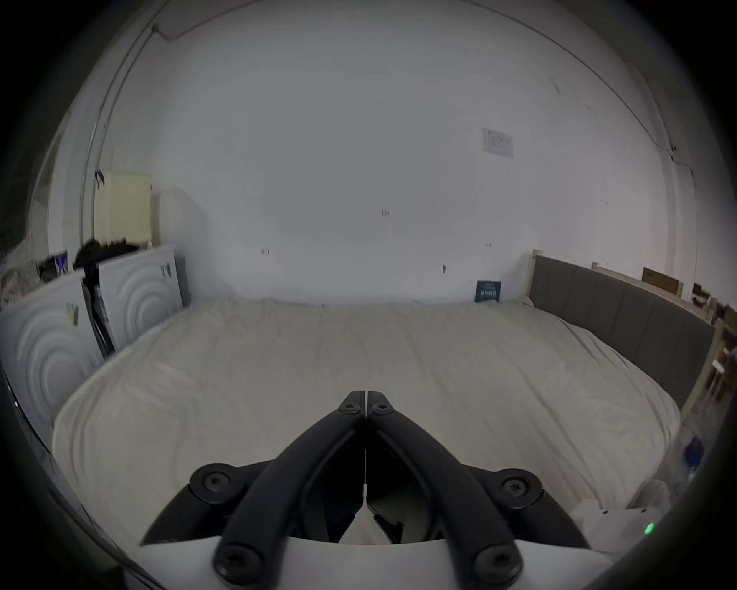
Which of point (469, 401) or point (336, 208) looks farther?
point (336, 208)

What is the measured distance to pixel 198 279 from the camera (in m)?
1.133

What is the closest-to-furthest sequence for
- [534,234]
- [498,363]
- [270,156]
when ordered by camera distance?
1. [498,363]
2. [270,156]
3. [534,234]

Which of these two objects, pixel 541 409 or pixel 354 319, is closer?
pixel 541 409

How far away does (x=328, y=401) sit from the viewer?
445mm

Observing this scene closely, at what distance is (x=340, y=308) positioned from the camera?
1.022 meters

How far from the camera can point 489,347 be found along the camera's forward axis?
2.199ft

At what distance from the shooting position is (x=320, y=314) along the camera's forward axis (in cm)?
94.6

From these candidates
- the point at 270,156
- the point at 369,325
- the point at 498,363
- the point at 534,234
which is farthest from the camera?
the point at 534,234

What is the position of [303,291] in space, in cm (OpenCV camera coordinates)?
(-36.5, -2.6, 117.7)

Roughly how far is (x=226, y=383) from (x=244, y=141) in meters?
1.242

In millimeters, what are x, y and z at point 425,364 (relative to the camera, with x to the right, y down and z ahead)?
(162, 196, 594)

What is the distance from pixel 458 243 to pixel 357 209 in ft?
1.908

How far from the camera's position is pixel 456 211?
3.527 feet

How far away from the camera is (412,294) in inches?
47.38

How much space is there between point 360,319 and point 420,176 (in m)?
0.787

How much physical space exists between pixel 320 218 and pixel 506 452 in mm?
1166

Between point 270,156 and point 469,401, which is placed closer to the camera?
point 469,401

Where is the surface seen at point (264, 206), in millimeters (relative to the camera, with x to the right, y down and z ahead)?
(-565, -482, 1034)

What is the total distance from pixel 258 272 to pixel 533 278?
1.624 m

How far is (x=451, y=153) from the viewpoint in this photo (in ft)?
3.201

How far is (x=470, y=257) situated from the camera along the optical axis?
1153 millimetres

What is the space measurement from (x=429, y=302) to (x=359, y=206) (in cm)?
64.9
